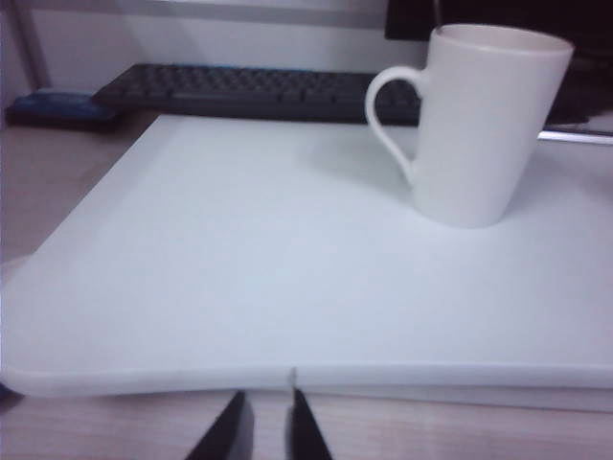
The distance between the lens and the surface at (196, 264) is 269 mm.
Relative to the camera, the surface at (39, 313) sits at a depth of 230 mm.
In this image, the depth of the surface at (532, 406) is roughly 230 mm.
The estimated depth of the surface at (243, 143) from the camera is 419 mm.
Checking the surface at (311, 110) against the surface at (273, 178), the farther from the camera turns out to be the surface at (311, 110).
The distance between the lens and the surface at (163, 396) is 226 mm.
